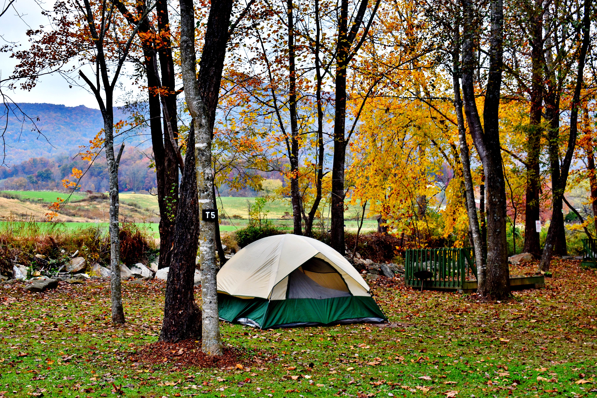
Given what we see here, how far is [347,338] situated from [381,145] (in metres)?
9.90

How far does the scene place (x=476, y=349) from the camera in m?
6.42

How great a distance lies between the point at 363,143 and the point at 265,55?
5302 millimetres

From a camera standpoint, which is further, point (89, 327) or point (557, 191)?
point (557, 191)

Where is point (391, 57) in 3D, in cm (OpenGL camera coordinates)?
(325, 496, -1451)

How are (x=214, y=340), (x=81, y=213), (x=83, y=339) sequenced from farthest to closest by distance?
(x=81, y=213) > (x=83, y=339) > (x=214, y=340)

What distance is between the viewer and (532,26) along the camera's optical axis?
10.1m

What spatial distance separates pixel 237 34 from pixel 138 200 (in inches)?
741

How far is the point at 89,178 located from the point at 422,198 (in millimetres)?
27277

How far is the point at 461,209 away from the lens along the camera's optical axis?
50.6ft

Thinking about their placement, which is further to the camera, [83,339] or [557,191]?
[557,191]

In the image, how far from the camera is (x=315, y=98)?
13656 mm

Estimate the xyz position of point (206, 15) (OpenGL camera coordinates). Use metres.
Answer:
(-2.74, 5.47, -12.38)

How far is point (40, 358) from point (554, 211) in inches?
603

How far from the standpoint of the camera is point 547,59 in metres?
16.0

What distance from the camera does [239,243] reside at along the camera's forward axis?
17.8 meters

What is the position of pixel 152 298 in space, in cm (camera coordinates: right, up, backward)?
(-367, -250, -1046)

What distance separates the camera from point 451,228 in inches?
626

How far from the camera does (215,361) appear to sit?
5.35 m

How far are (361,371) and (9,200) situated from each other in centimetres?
2091

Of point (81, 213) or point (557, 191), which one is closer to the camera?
point (557, 191)

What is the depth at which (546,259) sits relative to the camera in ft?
47.4

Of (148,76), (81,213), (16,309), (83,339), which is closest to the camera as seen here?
(83,339)
